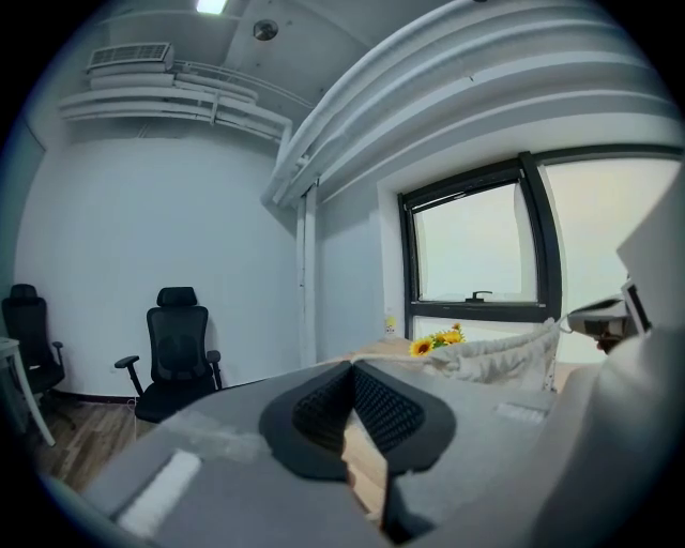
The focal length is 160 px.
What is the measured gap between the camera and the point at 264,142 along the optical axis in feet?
4.94

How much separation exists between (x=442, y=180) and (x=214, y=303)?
207.1cm

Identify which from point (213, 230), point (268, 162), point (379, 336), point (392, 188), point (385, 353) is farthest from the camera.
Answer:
point (268, 162)

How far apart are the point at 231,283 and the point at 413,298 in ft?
5.14

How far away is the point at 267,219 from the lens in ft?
5.09

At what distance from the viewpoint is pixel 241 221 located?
137.6cm

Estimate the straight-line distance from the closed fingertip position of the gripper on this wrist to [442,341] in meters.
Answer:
0.49

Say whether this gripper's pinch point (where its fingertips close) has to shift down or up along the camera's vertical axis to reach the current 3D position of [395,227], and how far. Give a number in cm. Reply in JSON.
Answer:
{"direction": "up", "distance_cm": 41.8}

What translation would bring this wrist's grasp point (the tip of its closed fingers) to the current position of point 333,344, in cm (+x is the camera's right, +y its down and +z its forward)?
(-13.8, 56.5, 133.3)

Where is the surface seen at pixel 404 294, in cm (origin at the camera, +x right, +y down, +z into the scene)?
(41.1, 12.1, 112.7)

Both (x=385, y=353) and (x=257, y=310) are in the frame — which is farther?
(x=257, y=310)

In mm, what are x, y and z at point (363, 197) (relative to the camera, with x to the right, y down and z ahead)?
(120, -601, 1120)

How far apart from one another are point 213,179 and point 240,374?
194.9cm

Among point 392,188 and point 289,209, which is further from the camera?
point 289,209

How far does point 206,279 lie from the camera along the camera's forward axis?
1.16m

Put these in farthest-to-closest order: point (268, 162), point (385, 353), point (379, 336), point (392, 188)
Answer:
point (268, 162) → point (392, 188) → point (379, 336) → point (385, 353)

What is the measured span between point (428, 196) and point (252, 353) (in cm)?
205.5

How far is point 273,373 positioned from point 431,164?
224.6cm

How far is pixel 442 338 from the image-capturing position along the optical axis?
1.540 ft

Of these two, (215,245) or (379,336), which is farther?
(215,245)

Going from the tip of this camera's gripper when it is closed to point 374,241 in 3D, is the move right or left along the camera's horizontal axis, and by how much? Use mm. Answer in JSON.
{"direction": "right", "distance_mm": 168}

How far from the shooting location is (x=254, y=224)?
146.3 centimetres

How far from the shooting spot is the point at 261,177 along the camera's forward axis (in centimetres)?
150.4

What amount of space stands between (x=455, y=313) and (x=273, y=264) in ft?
5.37

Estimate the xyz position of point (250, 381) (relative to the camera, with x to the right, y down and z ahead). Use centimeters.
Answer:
(-98.3, 105.8, 133.8)

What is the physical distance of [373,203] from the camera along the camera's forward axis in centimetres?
104.1

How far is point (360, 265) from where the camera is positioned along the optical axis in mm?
1159
